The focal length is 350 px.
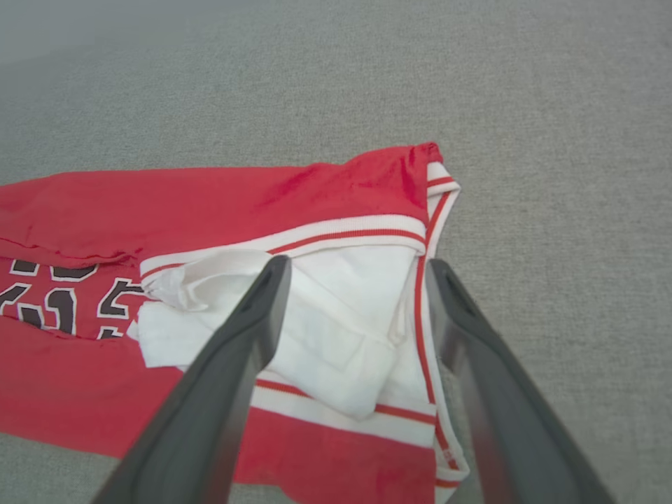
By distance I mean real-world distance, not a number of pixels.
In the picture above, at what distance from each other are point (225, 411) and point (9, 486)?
23.5cm

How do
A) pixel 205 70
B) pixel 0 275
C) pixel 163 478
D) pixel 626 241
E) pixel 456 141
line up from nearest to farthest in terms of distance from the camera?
pixel 163 478 < pixel 626 241 < pixel 456 141 < pixel 0 275 < pixel 205 70

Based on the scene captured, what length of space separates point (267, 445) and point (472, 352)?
12.1 cm

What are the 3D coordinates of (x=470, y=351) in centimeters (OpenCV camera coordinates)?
(3.0, 2.2, 7.4)

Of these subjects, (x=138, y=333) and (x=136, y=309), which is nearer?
(x=138, y=333)

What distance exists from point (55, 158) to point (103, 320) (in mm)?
169

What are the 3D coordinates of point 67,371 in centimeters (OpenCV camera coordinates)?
(-14.6, 6.5, 19.2)

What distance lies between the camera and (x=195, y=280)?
0.17 meters

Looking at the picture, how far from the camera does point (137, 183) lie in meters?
0.23

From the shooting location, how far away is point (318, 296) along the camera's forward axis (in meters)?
0.16

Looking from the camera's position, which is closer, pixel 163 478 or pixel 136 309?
pixel 163 478

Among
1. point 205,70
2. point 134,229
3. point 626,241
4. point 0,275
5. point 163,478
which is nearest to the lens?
point 163,478

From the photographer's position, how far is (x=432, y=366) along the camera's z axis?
0.15 m

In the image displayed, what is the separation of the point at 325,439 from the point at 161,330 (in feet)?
0.30

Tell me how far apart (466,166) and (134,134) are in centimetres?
24.6

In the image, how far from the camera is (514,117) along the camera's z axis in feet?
0.64

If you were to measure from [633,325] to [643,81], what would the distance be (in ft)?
0.50

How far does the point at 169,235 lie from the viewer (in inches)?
8.19

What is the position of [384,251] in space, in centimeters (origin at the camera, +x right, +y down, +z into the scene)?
(2.3, 0.0, 16.2)

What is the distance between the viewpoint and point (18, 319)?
218 mm

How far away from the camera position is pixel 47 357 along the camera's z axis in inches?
7.79

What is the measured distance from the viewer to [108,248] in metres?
0.21

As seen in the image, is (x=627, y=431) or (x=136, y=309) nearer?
(x=627, y=431)
